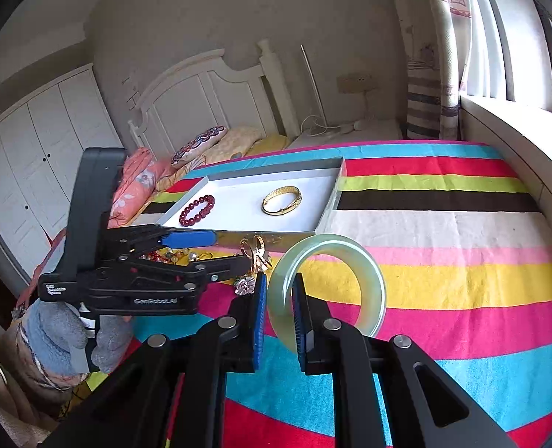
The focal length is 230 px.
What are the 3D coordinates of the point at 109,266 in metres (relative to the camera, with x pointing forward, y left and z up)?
(0.117, 0.109, -0.028)

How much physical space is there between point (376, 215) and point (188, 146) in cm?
110.5

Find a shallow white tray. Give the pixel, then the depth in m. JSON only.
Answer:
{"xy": [331, 206], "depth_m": 0.246}

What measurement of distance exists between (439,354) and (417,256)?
9.8 cm

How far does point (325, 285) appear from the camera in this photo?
0.199 metres

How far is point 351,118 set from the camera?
40.40 inches

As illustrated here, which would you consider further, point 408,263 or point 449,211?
point 449,211

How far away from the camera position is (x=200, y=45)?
102.2cm

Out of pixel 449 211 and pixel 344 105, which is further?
pixel 344 105

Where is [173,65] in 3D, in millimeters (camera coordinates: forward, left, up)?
(1181, 723, 1107)

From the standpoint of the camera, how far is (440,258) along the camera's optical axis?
0.171 metres

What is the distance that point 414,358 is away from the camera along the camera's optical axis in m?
0.051

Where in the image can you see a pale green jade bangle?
(374,283)

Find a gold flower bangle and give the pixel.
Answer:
[257,254]

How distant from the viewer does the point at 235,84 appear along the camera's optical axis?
3.639ft

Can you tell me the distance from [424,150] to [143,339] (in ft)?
1.685

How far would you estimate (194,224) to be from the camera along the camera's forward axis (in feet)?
1.193

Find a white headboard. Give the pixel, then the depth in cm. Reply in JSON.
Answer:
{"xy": [211, 99], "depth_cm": 122.7}

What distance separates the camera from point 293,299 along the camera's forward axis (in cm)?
10.4

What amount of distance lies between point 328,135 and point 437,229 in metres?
0.863

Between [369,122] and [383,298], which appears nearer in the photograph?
[383,298]

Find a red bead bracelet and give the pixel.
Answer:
(197,210)
